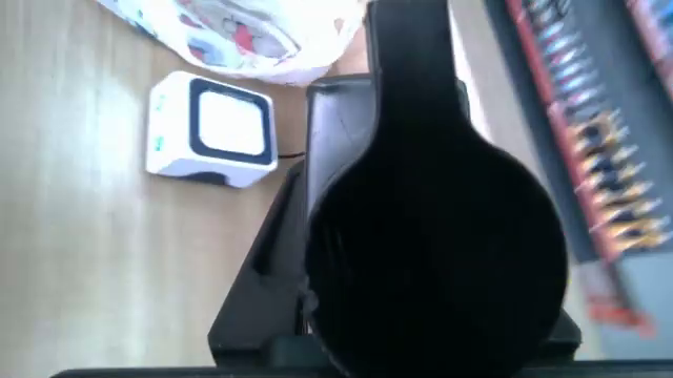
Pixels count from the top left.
quick check: the point at x=163, y=324 or the point at x=44, y=242 closer to cam? Answer: the point at x=44, y=242
Can you tell me whether the point at x=68, y=238 or the point at x=269, y=168 is closer to the camera? Answer: the point at x=68, y=238
Need depth of the point at x=84, y=16 from the camera. Answer: roughly 31.4 centimetres
